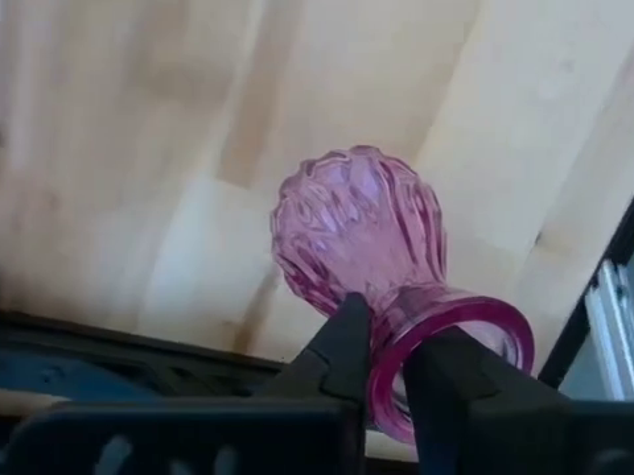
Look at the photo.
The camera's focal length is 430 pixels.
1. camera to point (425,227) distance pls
12.3cm
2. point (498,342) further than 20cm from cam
no
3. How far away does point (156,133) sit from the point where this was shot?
17.8cm
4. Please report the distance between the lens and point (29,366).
17.5cm
